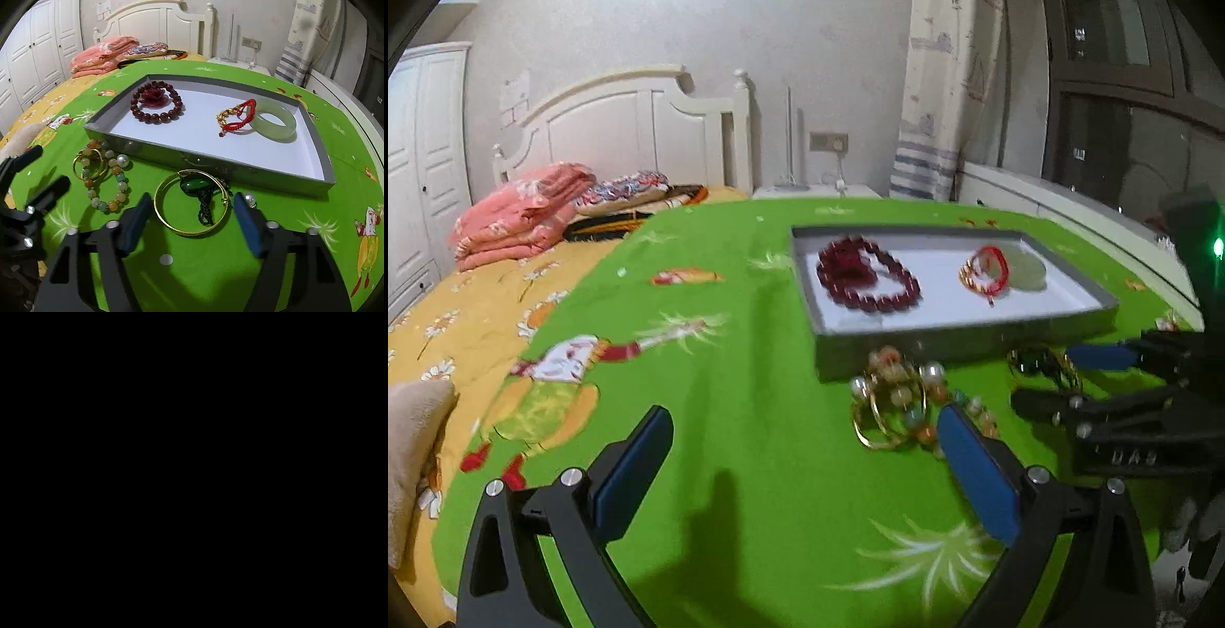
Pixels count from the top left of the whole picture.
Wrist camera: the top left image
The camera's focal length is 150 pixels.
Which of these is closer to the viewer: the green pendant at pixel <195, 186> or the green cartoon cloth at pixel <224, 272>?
The green cartoon cloth.
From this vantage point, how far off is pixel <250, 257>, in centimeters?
Approximately 9.1 cm.
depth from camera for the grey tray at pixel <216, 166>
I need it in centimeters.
Approximately 12.1 cm.
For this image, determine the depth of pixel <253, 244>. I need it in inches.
Approximately 2.6 in.
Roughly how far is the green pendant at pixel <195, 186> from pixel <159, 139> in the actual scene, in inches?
Approximately 2.9 in.
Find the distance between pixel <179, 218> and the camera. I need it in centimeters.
Approximately 11.3 cm.
